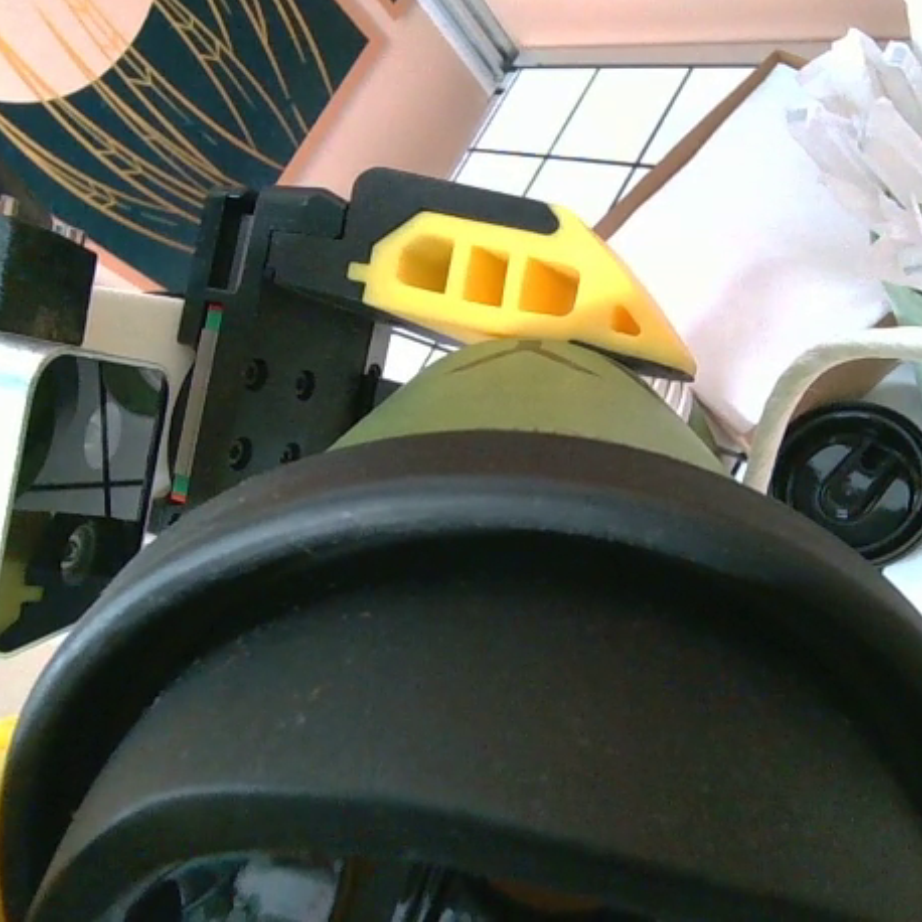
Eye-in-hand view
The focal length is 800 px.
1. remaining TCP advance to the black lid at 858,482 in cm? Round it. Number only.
31
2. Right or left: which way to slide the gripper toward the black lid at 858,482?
right
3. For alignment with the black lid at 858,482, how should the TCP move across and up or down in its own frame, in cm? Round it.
right 20; down 14
